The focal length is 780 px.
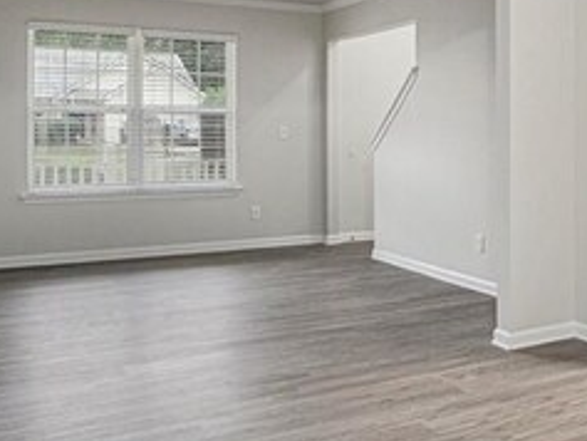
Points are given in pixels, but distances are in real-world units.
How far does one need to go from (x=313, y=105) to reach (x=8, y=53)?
9.03ft

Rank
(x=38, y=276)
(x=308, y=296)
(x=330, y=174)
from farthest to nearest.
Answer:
(x=330, y=174)
(x=38, y=276)
(x=308, y=296)

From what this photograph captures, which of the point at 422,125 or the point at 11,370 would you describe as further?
the point at 422,125

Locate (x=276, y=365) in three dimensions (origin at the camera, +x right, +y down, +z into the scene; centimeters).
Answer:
(-5, 70, 403)

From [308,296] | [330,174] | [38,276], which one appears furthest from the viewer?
[330,174]

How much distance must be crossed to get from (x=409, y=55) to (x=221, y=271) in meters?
3.22

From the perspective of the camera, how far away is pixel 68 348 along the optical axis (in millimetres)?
4588

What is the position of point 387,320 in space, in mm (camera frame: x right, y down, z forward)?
(597, 606, 4822)

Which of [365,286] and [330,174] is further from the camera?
[330,174]

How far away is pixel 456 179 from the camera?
5.80 meters

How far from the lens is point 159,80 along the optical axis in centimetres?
760

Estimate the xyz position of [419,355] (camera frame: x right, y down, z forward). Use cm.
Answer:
(67, 69, 406)

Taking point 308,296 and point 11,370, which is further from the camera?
point 308,296

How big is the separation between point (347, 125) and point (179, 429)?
537 centimetres

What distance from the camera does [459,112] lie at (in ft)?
18.7

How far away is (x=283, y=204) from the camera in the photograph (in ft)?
26.5

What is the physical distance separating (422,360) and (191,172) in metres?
4.33

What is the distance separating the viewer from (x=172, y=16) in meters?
7.48

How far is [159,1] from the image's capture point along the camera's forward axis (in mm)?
7395

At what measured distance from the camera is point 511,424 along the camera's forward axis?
307cm

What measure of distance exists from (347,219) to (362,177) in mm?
473

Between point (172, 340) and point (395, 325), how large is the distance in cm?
125

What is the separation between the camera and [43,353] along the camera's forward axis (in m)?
4.51
